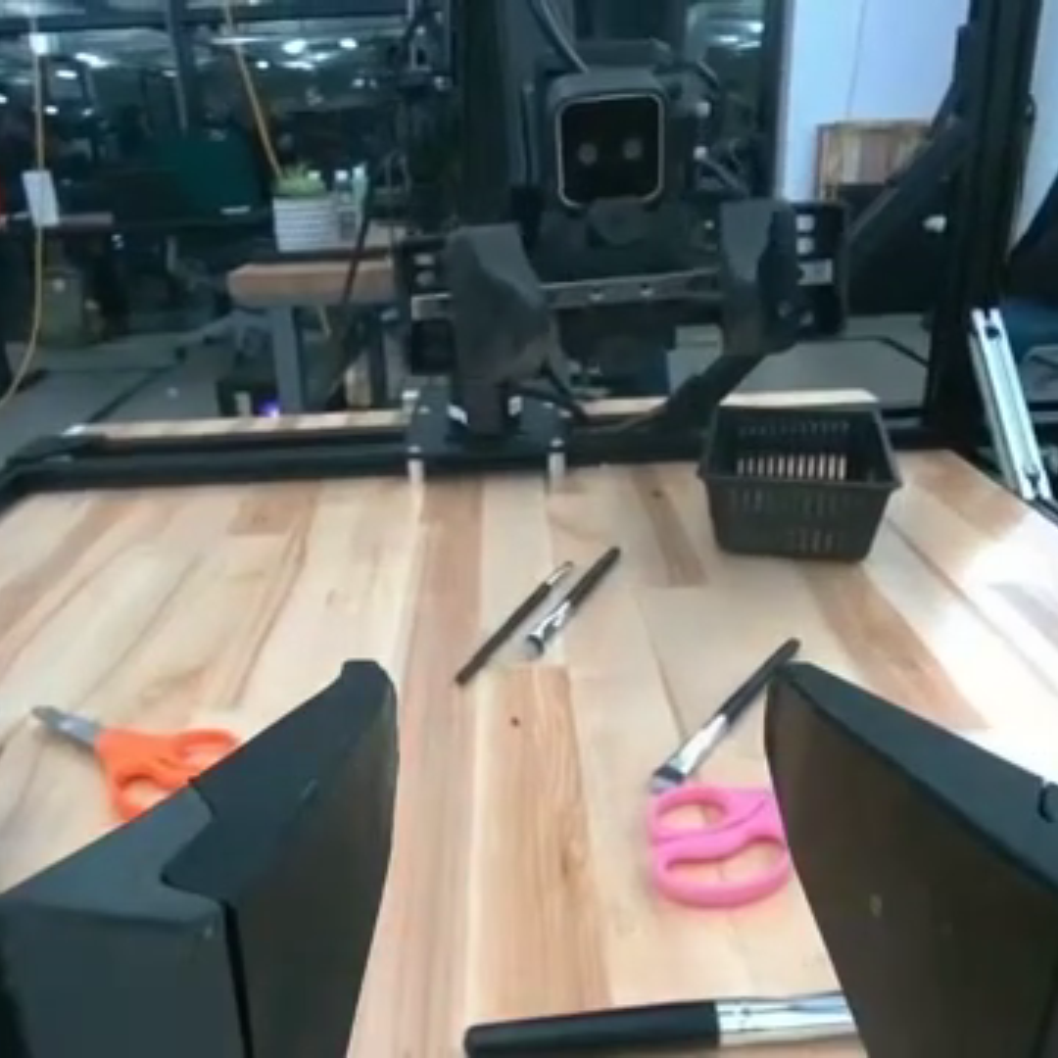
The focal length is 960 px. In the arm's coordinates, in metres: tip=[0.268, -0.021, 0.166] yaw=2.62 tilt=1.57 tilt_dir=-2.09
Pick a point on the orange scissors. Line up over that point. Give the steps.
Orange scissors: at (148, 762)
Going straight down, the gripper lands: below the image
Offset right in the image ≈ -0.174 m
Offset up in the image ≈ 0.246 m
Image right, in the arm's axes = (cos(yaw), sin(yaw)) = (cos(2.62), sin(2.62)) = (-0.867, 0.498)
Image up, in the arm's axes = (-sin(yaw), cos(yaw)) = (-0.498, -0.867)
Move = offset right × image right + offset up × image up = -0.174 × (-0.867, 0.498) + 0.246 × (-0.498, -0.867) = (0.028, -0.300) m
Target = tip + move = (0.268, -0.021) + (0.028, -0.300) = (0.296, -0.321) m
Distance to move = √(0.028² + (-0.300)²) = 0.301 m
Lined up before moving (within 0.02 m)? 0.301 ≥ 0.02, so no
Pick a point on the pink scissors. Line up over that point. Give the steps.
Pink scissors: at (703, 841)
Going straight down, the gripper lands: below the image
Offset right in the image ≈ 0.050 m
Offset up in the image ≈ 0.192 m
Image right, in the arm's axes = (cos(yaw), sin(yaw)) = (cos(2.62), sin(2.62)) = (-0.867, 0.498)
Image up, in the arm's axes = (-sin(yaw), cos(yaw)) = (-0.498, -0.867)
Move = offset right × image right + offset up × image up = 0.050 × (-0.867, 0.498) + 0.192 × (-0.498, -0.867) = (-0.139, -0.142) m
Target = tip + move = (0.268, -0.021) + (-0.139, -0.142) = (0.129, -0.163) m
Distance to move = √((-0.139)² + (-0.142)²) = 0.199 m
Lined up before moving (within 0.02 m)? 0.199 ≥ 0.02, so no
